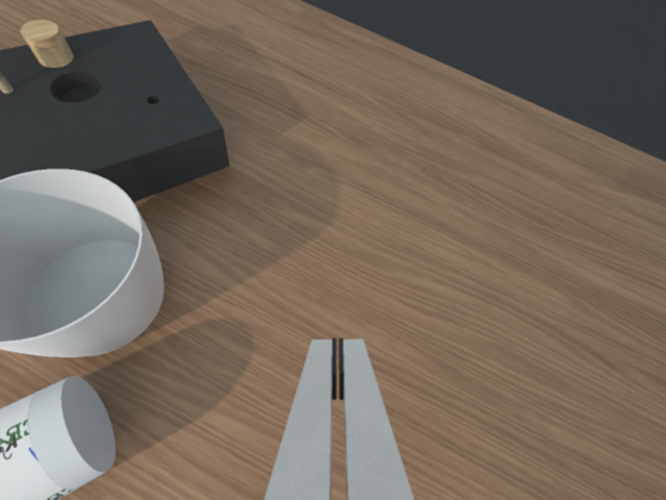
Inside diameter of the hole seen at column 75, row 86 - 3.7 cm
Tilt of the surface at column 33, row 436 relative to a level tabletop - 2 deg
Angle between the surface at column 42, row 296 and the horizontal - 0 deg
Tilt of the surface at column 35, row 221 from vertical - 6 deg
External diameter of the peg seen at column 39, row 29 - 2.6 cm
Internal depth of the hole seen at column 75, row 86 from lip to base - 1.5 cm
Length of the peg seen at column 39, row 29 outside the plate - 2.4 cm
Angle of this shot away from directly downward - 28 deg
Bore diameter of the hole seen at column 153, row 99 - 1.0 cm
